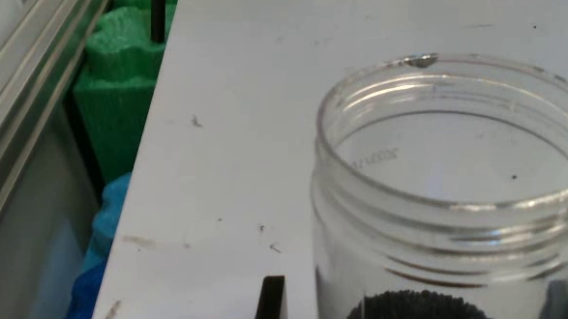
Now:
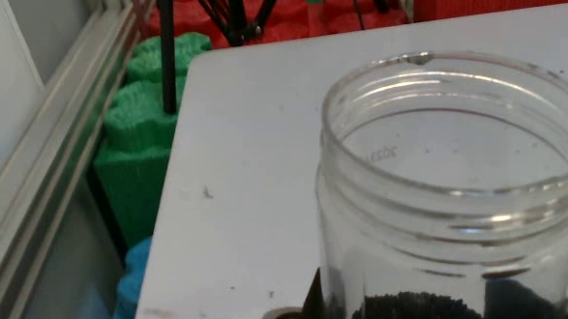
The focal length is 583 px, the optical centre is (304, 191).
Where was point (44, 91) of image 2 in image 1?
[23, 10]
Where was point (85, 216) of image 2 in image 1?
[61, 147]
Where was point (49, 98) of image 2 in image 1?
[28, 15]
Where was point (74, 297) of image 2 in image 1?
[46, 230]
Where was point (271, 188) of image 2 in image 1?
[264, 122]
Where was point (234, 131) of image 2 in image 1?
[226, 63]
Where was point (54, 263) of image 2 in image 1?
[27, 192]
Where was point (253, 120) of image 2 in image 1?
[246, 52]
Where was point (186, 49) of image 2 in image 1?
out of view
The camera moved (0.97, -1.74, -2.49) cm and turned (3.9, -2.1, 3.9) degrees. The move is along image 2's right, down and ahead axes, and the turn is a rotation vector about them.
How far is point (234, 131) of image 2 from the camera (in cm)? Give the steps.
In image 1: (226, 63)
Lens distortion: small
Without the rotation = (226, 63) rotated by (-3.9, 2.1, -3.9) degrees = (241, 109)
Disparity in y = 109 - 131 = -22 px
Pixels from centre = 109 - 191 = -82 px
Depth = (focal length * move down - pixels from centre * move ahead) / disparity = (583 * (-1.74) - (-82) * (-2.49)) / (-22) = (-1014.42 - 204.18) / (-22) = -1218.6 / (-22) = 55.4 cm
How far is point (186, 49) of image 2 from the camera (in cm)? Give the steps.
In image 1: out of view, so can't triangulate
Estimated depth: about 84.1 cm
